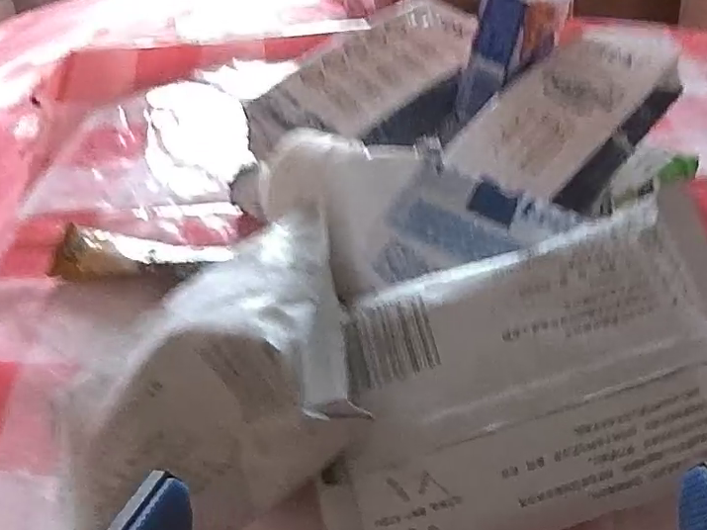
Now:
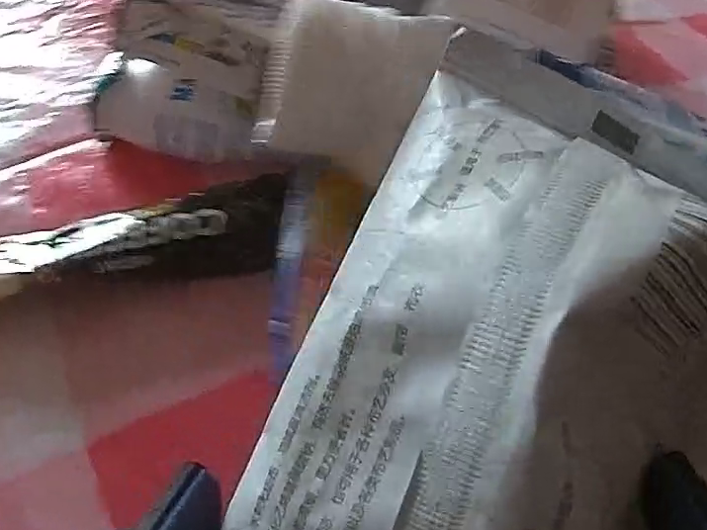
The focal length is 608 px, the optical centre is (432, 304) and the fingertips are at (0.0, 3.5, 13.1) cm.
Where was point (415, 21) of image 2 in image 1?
[392, 158]
